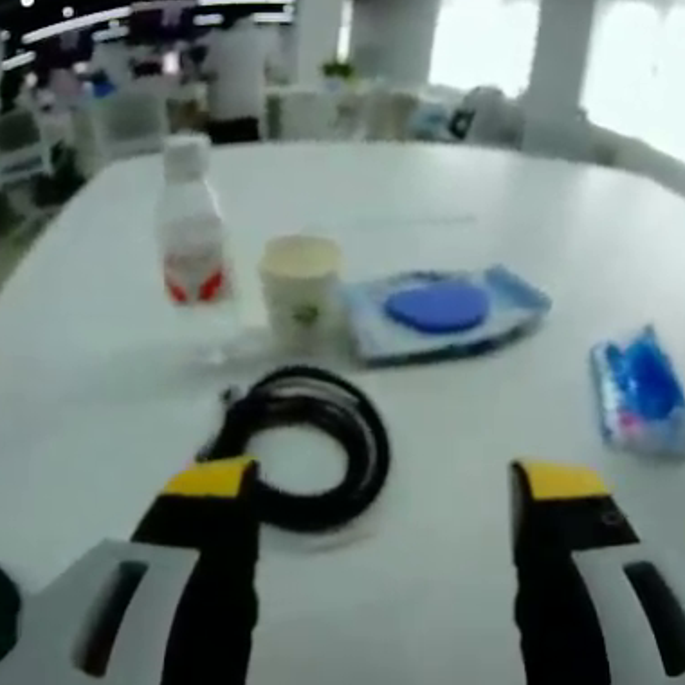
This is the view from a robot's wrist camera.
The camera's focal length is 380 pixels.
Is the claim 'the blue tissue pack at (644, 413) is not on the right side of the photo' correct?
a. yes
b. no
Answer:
b.
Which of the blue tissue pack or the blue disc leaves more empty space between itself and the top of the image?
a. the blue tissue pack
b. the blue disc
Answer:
a.
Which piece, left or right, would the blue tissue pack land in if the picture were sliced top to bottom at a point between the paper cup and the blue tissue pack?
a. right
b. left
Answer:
a.
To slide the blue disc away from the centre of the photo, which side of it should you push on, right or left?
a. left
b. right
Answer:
a.
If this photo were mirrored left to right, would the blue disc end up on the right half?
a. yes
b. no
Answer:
b.
